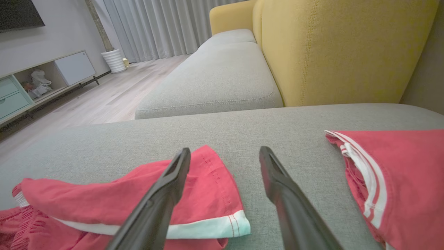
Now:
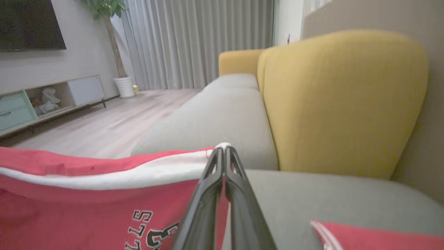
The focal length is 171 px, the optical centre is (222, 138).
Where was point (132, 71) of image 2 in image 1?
[119, 43]
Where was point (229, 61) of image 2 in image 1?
[221, 17]
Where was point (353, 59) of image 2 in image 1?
out of view
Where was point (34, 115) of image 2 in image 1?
[29, 99]
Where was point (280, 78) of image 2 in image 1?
[280, 15]
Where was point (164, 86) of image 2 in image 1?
[155, 56]
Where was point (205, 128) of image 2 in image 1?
[206, 80]
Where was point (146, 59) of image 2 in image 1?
[131, 28]
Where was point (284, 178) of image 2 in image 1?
[292, 110]
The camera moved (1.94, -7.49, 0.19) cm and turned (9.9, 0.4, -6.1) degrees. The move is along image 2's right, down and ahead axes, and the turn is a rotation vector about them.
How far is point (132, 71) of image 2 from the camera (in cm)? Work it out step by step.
In image 1: (119, 43)
Lens distortion: small
Corrected for the turn = (119, 43) rotated by (-9.9, -0.4, 6.1) degrees = (134, 69)
Disparity in x = 134 − 132 = 2 px, too small to triangulate
Estimated depth ≈ 382.1 cm
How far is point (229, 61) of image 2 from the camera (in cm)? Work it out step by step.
In image 1: (221, 17)
Lens distortion: small
Corrected for the turn = (221, 17) rotated by (-9.9, -0.4, 6.1) degrees = (230, 57)
Disparity in y = 57 − 61 = -4 px, too small to triangulate
Estimated depth ≈ 267.1 cm
